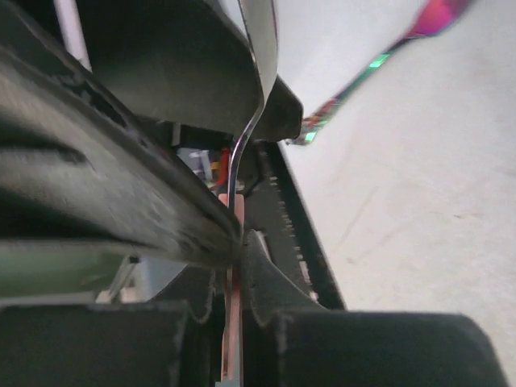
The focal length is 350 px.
> Measure how far the spoon at <441, 19> is from the gripper's fingertips. Roughly is fine.
Something like 8 in.
